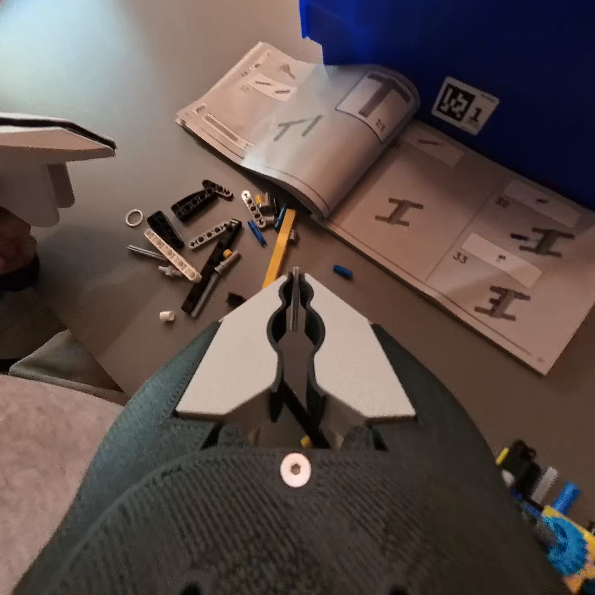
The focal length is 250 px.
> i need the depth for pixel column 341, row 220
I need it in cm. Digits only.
20.3
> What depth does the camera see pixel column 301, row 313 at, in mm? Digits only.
192
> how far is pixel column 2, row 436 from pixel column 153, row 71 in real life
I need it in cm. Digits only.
35.3
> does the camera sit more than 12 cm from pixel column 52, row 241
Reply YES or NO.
YES
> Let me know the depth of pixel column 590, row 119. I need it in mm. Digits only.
145
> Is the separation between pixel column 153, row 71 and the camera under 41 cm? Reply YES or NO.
YES
